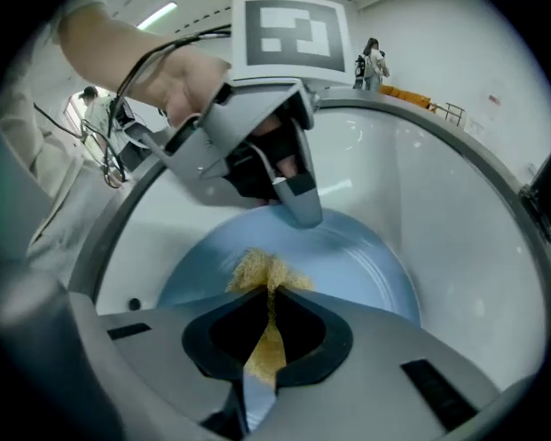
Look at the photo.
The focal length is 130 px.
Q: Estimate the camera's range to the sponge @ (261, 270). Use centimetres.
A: 11 centimetres
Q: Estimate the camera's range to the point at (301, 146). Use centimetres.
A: 8 centimetres
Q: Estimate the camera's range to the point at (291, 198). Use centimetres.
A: 10 centimetres
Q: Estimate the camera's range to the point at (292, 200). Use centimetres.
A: 10 centimetres
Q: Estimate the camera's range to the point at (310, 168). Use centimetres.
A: 9 centimetres
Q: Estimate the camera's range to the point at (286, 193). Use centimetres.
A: 10 centimetres
